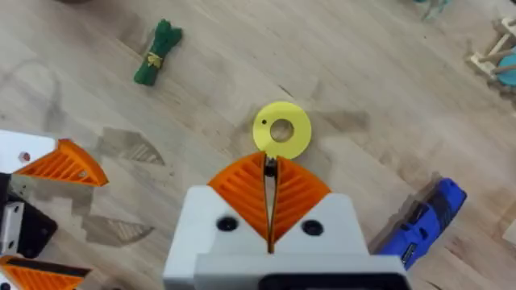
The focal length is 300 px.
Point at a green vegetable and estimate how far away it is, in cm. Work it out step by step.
Location: (157, 51)
Opposite edges: (143, 84), (172, 25)
Apparent size = sqrt((172 - 143)**2 + (84 - 25)**2) = 66 px
Physical size ~ 9.4 cm
Distance from the camera = focal length * physical size / apparent size = 300 * 9.4 / 66 = 42.7 cm
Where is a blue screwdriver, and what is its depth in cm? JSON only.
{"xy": [419, 225], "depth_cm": 43.6}
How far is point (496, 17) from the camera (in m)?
0.455
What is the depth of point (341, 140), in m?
0.462
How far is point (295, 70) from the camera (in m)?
0.454
